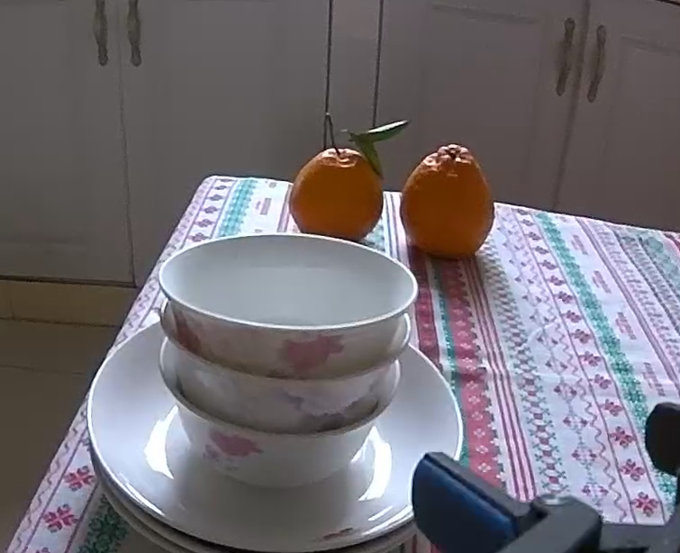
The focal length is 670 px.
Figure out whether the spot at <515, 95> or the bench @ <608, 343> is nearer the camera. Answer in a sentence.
The bench @ <608, 343> is closer to the camera.
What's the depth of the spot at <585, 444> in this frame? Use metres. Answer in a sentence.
That's 0.383 m.
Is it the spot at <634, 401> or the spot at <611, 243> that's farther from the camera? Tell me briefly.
The spot at <611, 243>.
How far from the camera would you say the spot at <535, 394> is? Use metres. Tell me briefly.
0.421 m.
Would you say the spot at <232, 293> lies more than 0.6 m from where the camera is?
No
